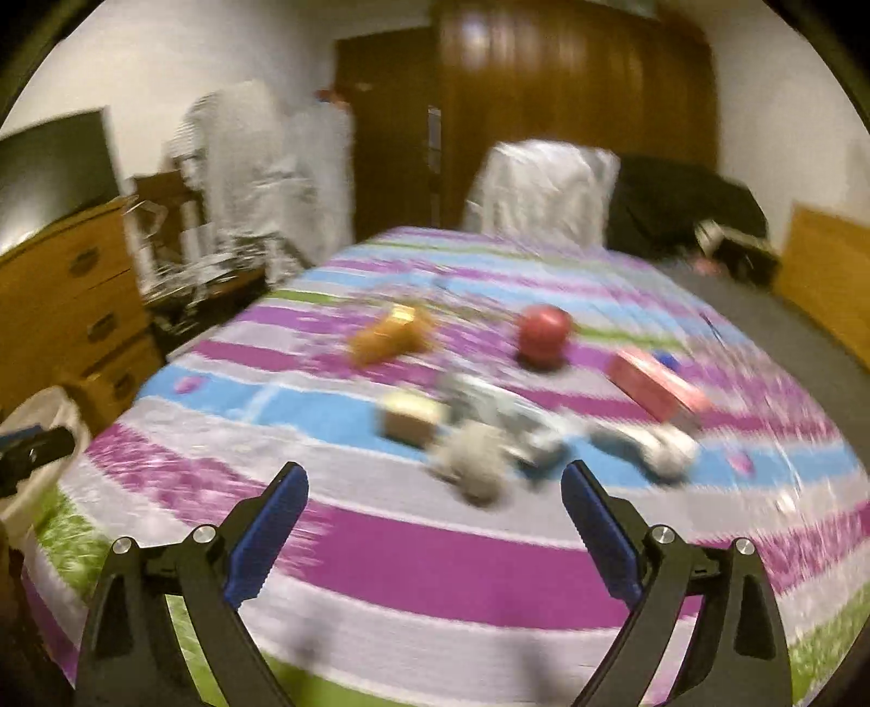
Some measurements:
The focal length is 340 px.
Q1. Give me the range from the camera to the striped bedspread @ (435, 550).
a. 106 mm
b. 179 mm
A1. b

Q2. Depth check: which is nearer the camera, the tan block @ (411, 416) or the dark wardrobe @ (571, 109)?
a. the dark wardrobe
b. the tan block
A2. b

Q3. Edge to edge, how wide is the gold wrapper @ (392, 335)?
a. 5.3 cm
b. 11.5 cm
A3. a

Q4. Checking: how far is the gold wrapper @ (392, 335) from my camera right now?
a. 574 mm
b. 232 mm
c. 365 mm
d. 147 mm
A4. c

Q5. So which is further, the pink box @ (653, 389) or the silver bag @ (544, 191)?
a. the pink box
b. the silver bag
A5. b

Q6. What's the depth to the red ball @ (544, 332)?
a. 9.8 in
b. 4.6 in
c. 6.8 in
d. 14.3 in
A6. d

